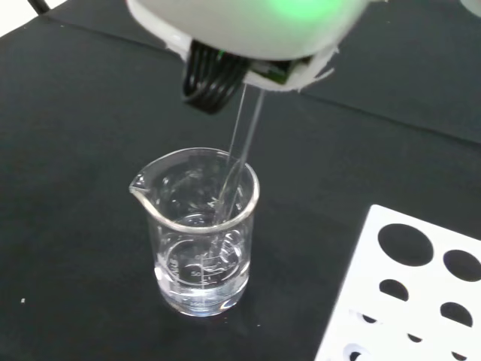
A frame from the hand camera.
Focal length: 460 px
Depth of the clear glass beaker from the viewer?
0.268 metres
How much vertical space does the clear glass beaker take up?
0.095 metres
